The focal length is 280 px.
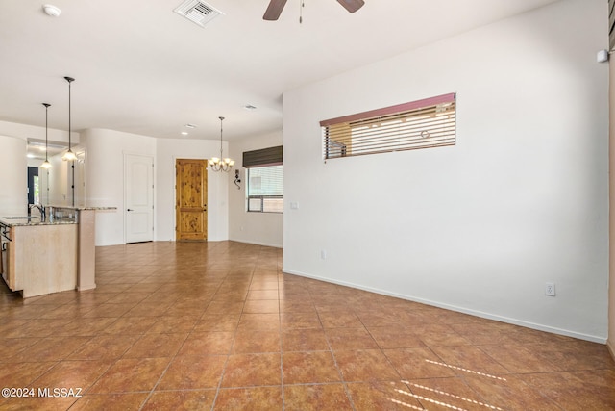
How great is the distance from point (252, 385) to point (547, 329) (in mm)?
2536

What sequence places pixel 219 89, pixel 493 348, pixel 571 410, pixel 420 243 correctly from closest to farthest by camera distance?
pixel 571 410, pixel 493 348, pixel 420 243, pixel 219 89

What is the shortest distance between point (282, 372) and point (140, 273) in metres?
3.39

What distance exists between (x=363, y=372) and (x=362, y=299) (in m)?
1.41

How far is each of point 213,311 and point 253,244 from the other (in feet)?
14.5

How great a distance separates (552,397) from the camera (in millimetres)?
1621

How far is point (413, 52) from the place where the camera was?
3.12 m

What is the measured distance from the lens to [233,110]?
517 centimetres

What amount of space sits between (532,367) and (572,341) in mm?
707

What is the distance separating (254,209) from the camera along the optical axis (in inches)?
290

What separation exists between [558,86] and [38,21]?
15.4ft

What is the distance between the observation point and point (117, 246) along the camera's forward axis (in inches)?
260

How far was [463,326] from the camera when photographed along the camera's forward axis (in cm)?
253

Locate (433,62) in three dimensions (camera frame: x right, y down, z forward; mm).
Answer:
(1365, -1546, 3000)

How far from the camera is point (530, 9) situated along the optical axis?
2465 mm

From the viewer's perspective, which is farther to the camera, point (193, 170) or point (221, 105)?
point (193, 170)

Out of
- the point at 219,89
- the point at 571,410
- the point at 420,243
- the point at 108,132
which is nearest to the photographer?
the point at 571,410

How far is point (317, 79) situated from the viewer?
12.7 feet

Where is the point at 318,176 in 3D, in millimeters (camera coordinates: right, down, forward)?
(156, -408, 3930)

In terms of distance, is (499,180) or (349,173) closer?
(499,180)

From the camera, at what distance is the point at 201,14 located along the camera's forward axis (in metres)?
2.52

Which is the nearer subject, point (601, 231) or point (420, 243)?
point (601, 231)

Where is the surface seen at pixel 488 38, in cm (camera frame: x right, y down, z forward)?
(175, -162, 269)
